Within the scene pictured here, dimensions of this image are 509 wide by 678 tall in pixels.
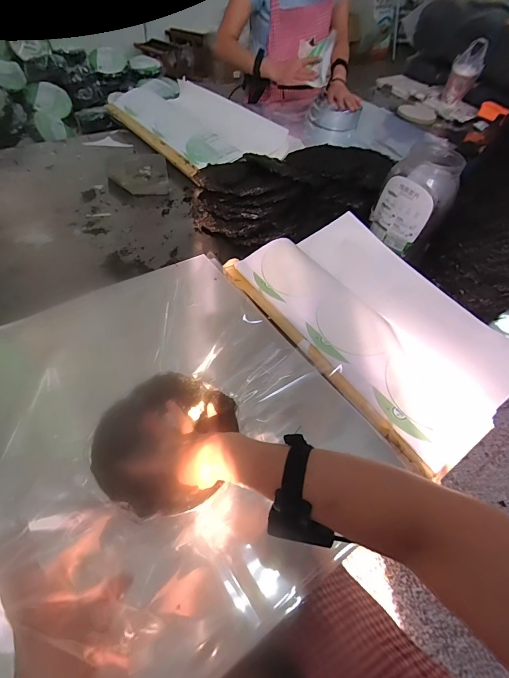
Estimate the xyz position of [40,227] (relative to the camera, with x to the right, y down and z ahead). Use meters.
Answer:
(-0.446, -0.233, 0.747)

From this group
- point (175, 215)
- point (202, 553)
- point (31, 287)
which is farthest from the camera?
point (175, 215)

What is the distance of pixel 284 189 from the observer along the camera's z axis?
77.8 cm

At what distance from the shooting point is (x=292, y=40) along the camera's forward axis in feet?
3.966

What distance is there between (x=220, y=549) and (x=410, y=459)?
0.282m

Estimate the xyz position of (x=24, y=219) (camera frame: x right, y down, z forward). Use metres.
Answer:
(-0.482, -0.250, 0.752)

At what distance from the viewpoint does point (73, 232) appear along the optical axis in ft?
2.470

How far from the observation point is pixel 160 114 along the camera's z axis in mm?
1056

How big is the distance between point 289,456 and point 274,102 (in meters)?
1.373

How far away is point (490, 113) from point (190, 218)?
124.7cm

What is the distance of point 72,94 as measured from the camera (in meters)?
1.474

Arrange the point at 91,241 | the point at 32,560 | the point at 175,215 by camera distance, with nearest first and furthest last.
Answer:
the point at 32,560
the point at 91,241
the point at 175,215

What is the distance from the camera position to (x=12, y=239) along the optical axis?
2.346 feet

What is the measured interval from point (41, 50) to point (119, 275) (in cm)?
149.9

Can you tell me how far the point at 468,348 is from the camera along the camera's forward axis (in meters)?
0.685

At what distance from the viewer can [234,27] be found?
119.4cm

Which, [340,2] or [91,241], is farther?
[340,2]

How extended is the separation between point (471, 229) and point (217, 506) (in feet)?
2.266

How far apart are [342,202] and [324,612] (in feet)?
2.641

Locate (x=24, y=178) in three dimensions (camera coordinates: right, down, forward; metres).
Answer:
(-0.554, -0.387, 0.861)

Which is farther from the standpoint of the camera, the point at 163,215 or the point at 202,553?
the point at 163,215

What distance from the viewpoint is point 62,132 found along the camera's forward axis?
1.406 metres

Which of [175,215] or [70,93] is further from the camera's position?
[70,93]
